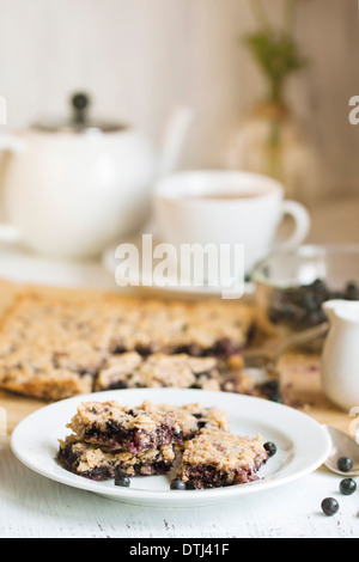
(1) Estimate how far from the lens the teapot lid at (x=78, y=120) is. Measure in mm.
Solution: Roughly 1189 mm.
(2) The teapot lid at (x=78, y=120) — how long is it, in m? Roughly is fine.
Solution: Roughly 0.08 m.
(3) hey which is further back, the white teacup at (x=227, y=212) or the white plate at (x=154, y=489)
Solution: The white teacup.
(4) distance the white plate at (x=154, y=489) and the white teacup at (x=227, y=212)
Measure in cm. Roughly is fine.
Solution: Roughly 38 cm.
